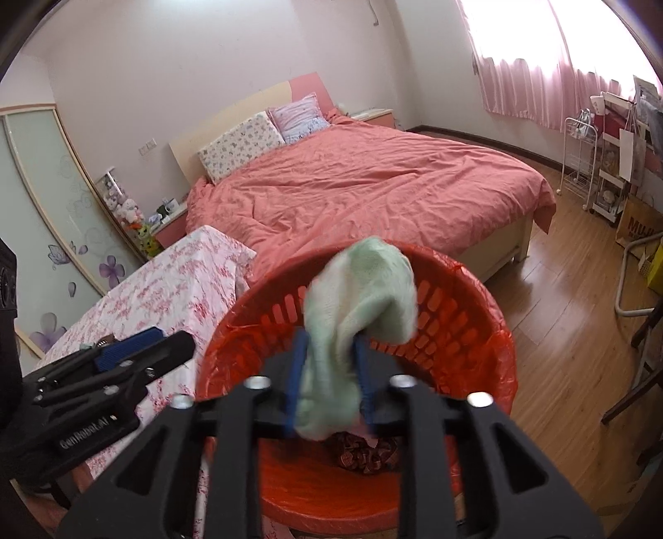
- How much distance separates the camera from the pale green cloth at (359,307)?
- 11.4 centimetres
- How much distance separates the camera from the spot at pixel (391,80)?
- 215.0 centimetres
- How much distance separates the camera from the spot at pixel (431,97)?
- 213.1 centimetres
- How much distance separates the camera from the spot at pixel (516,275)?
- 92.3 centimetres
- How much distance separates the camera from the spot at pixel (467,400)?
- 6.6 centimetres
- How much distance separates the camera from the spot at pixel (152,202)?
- 187.7 centimetres
